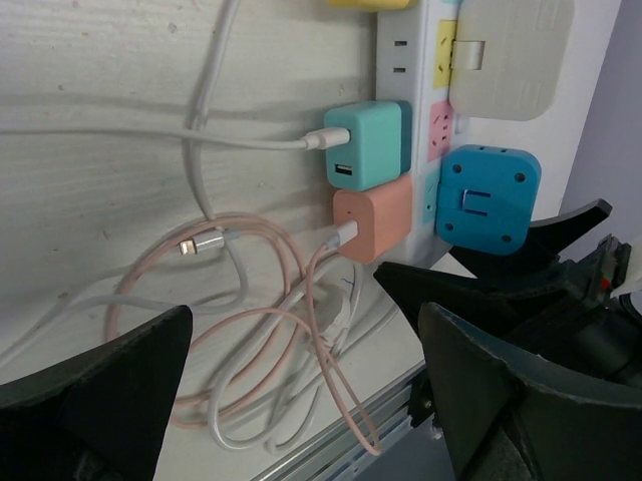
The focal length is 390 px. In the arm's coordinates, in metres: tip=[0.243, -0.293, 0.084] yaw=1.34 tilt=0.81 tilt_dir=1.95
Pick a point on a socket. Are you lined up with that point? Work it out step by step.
Socket: at (442, 114)
Spot straight below the gripper: (214, 247)
Gap right in the image ≈ 0.135 m
Gap up in the image ≈ 0.060 m
Image right, in the arm's axes = (cos(yaw), sin(yaw)) = (cos(1.34), sin(1.34)) = (0.229, 0.973)
Image up, in the arm's axes = (-sin(yaw), cos(yaw)) = (-0.973, 0.229)
Move = gap right · image right + gap up · image up = 0.135 · (0.229, 0.973) + 0.060 · (-0.973, 0.229) = (-0.027, 0.145) m
Target = tip + move = (0.243, -0.293) + (-0.027, 0.145) = (0.216, -0.148) m
Length of the move = √((-0.027)² + 0.145²) = 0.147 m
Lined up (within 0.02 m)? 0.147 ≥ 0.02, so no
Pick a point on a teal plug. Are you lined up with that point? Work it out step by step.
Teal plug: at (362, 164)
Spot straight below the gripper: (214, 247)
Gap right in the image ≈ 0.067 m
Gap up in the image ≈ 0.039 m
Image right, in the arm's axes = (cos(yaw), sin(yaw)) = (cos(1.34), sin(1.34)) = (0.229, 0.973)
Image up, in the arm's axes = (-sin(yaw), cos(yaw)) = (-0.973, 0.229)
Move = gap right · image right + gap up · image up = 0.067 · (0.229, 0.973) + 0.039 · (-0.973, 0.229) = (-0.023, 0.074) m
Target = tip + move = (0.243, -0.293) + (-0.023, 0.074) = (0.220, -0.219) m
Length of the move = √((-0.023)² + 0.074²) = 0.077 m
Lined up (within 0.02 m)? 0.077 ≥ 0.02, so no
